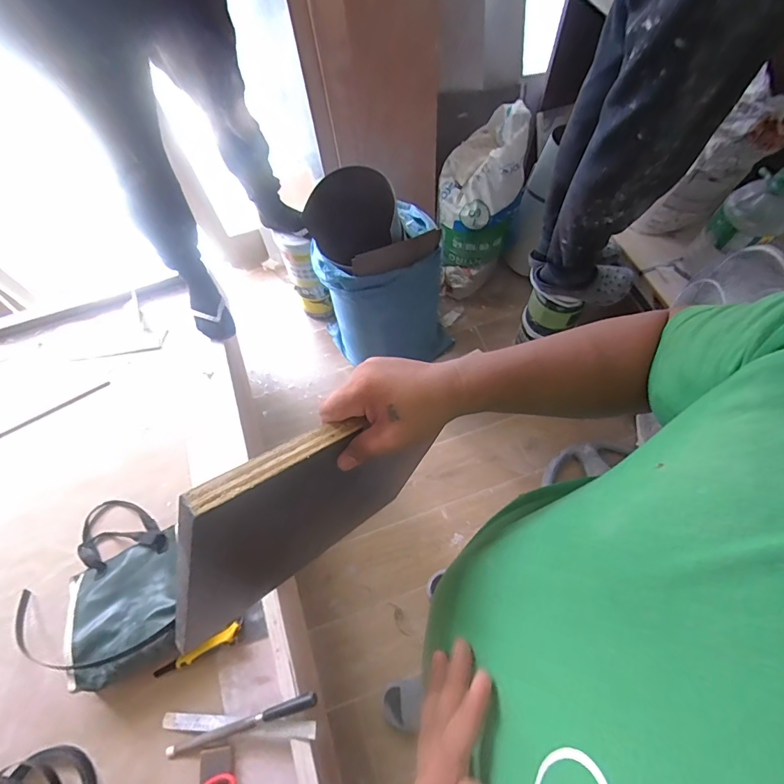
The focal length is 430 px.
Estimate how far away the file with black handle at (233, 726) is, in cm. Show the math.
Opposite edges: (165, 752), (317, 697)
True span ≈ 31.8 cm
Span in pixels = √((317 - 165)² + (752 - 697)²) = 162 px
Depth = focal length · true span / span in pixels = 430 · 31.8 / 162 = 84.4 cm
